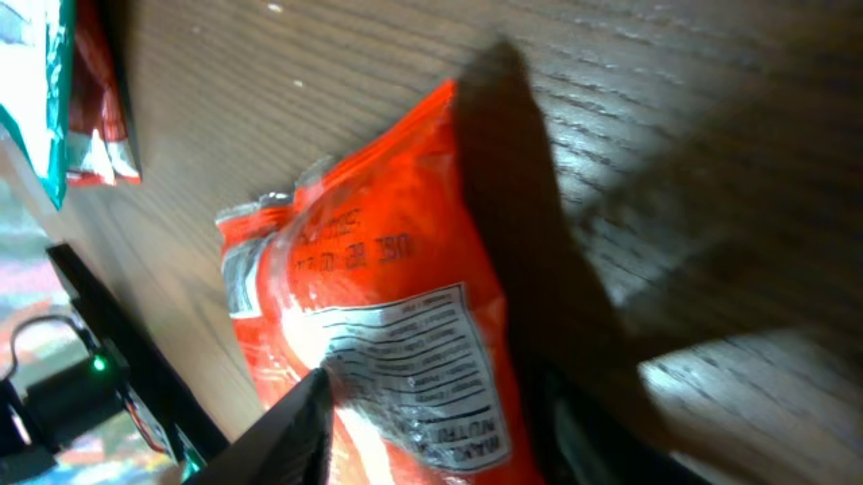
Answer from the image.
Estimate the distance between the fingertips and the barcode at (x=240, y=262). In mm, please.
That's about 66 mm.

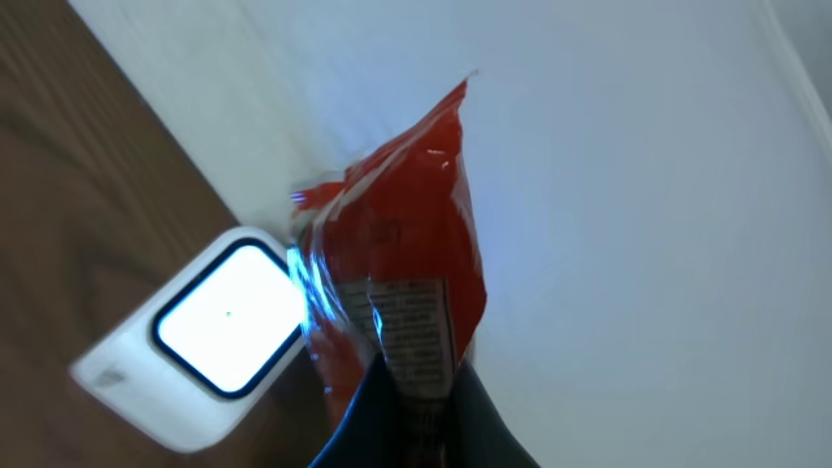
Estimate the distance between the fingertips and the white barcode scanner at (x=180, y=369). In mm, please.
That's about 196 mm.

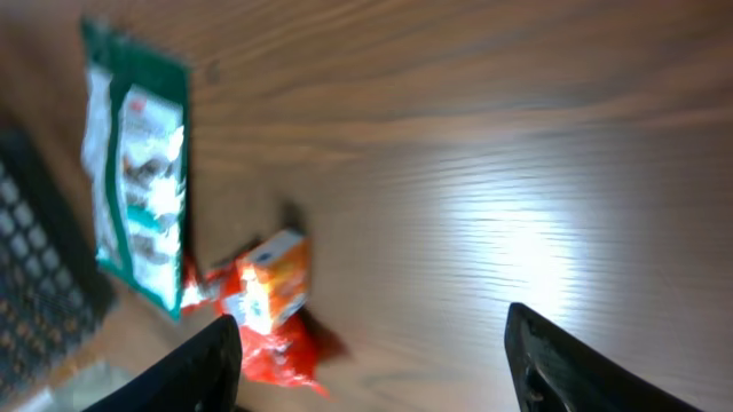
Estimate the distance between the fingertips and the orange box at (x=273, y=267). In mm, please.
That's about 195 mm.

